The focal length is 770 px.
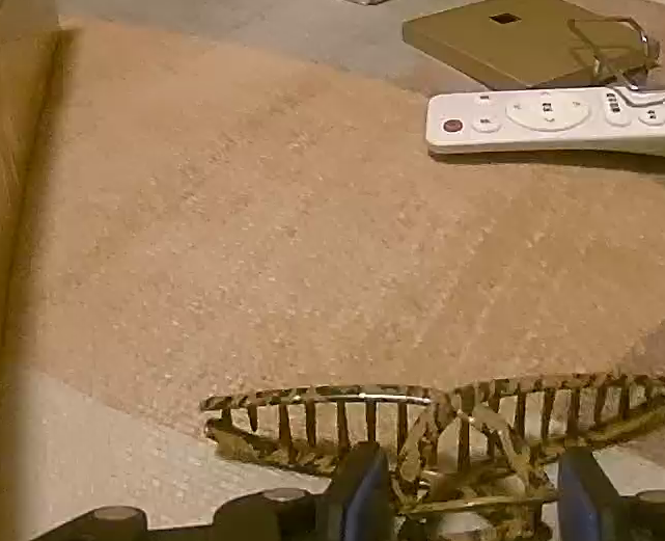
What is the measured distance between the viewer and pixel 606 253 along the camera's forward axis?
0.750ft

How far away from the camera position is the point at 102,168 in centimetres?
28.0

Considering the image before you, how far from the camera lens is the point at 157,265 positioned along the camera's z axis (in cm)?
23.4

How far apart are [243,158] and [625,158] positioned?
13.9 centimetres

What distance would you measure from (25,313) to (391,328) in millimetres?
109

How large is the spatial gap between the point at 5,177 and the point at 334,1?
22.0 cm

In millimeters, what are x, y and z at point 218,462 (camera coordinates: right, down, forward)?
(-28, 44, 177)

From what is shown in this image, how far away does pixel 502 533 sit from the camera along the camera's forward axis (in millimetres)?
140

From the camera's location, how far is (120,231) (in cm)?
24.9

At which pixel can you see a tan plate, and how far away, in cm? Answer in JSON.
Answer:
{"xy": [499, 33], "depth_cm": 33.7}

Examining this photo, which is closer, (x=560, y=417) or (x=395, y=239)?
(x=560, y=417)

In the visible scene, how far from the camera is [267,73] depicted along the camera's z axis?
0.331m

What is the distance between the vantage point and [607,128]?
25.8 centimetres

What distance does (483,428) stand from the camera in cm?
15.6

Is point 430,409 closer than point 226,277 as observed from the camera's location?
Yes

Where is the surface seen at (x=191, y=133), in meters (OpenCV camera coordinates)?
(-0.056, -0.052, 0.295)

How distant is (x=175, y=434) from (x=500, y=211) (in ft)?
0.416

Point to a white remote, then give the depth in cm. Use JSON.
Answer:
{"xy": [551, 122], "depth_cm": 26.4}

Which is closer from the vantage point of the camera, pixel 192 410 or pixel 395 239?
pixel 192 410
